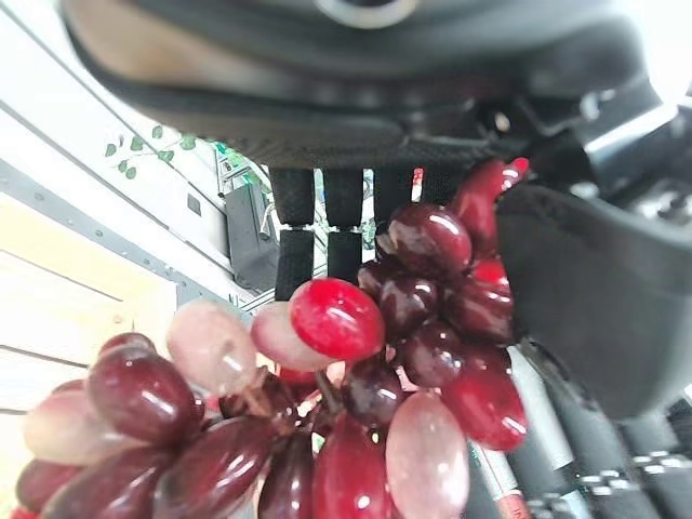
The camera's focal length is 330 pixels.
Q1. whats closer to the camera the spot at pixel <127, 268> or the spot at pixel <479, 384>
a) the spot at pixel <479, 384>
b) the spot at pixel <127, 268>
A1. a) the spot at pixel <479, 384>

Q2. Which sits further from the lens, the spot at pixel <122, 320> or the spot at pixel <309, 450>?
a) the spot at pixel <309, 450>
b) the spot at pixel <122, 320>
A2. b) the spot at pixel <122, 320>

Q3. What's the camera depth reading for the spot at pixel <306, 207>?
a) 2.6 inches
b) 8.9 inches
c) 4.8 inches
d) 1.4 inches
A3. c) 4.8 inches

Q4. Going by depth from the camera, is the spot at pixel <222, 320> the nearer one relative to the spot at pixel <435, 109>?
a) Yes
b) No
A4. b) No

